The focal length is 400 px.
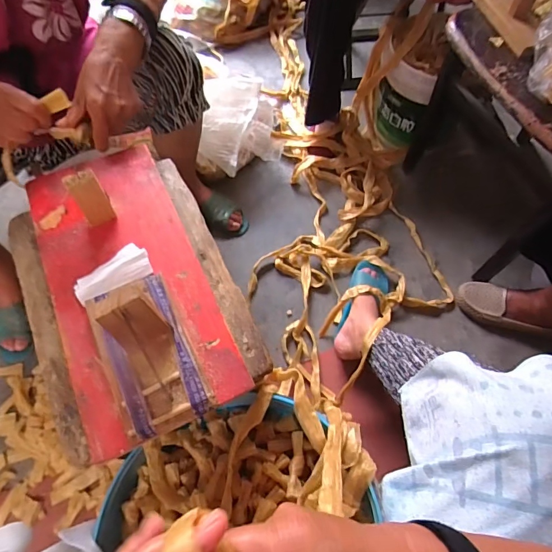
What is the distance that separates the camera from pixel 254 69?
1.313m

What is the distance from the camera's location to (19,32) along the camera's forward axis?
0.609 metres

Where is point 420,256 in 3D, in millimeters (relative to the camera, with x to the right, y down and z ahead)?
(349, -47, 970)

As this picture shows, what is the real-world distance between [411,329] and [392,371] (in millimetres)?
256

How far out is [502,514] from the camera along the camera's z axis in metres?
0.396

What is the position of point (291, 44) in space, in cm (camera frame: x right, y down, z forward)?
(5.4, -77.9, 134.7)

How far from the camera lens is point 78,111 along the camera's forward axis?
1.788 ft

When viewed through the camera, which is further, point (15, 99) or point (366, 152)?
point (366, 152)

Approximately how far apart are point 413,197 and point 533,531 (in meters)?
0.863

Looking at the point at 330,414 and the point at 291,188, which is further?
the point at 291,188

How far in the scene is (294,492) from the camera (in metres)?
0.453

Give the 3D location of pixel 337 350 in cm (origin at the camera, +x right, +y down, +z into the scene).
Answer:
(12.6, 15.2, 82.1)

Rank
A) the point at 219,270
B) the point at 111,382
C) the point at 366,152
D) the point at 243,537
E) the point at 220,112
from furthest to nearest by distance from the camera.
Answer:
the point at 366,152 > the point at 220,112 > the point at 219,270 > the point at 111,382 > the point at 243,537

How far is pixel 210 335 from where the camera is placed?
0.439 meters

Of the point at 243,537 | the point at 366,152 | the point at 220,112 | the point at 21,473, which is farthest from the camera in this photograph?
the point at 366,152

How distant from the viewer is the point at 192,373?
395mm

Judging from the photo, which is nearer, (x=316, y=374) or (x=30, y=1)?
(x=30, y=1)

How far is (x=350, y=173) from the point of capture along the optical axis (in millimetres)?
1053

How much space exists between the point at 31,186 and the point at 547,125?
2.460ft

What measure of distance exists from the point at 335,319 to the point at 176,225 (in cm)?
49.6

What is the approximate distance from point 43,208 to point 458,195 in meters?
0.980

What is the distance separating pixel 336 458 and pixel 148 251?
316mm

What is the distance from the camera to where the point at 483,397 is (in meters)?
0.468
